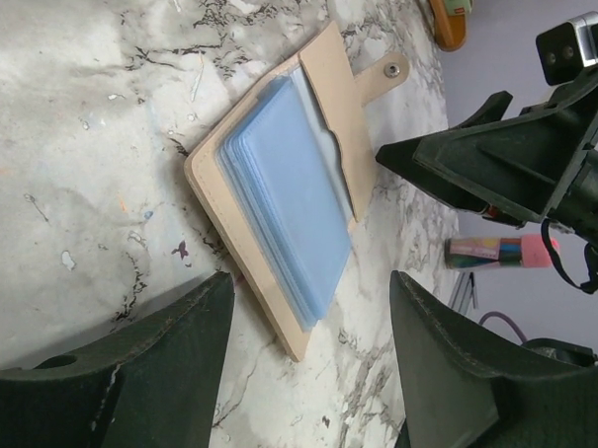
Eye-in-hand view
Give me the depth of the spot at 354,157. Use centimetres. Roughly 25.7 centimetres from the viewpoint.
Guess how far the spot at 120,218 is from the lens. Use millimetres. About 122 millimetres.
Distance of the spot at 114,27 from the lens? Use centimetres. I'd say 12.5 centimetres.
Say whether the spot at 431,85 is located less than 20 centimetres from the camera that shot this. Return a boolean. false
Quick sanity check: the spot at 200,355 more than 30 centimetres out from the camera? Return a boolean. false
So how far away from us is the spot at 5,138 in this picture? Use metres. Maybe 0.098 metres.
